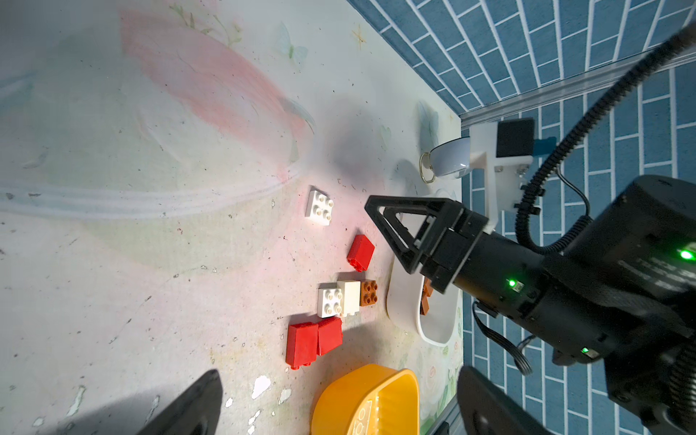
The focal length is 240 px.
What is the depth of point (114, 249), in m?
0.17
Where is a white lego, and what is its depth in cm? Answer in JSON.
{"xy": [320, 206], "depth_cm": 30.3}
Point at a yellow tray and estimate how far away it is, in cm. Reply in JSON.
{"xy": [359, 397], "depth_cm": 27.3}
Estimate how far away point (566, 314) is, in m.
0.16
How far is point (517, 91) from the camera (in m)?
0.63
